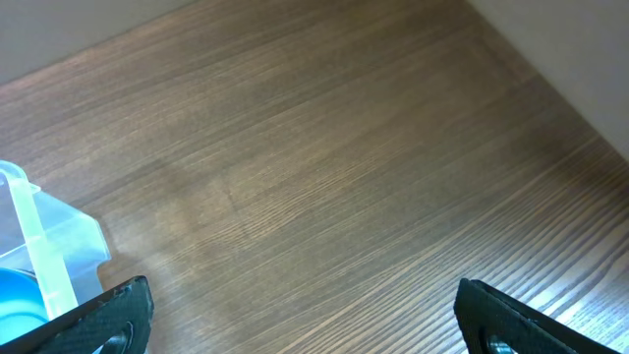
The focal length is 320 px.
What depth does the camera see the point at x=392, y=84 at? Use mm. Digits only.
458
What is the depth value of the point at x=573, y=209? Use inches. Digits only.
15.9
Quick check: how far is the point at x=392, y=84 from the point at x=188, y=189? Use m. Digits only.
0.315
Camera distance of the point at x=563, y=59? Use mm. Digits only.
444
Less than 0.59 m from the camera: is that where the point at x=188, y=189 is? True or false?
True.
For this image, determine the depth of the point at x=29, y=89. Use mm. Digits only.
439
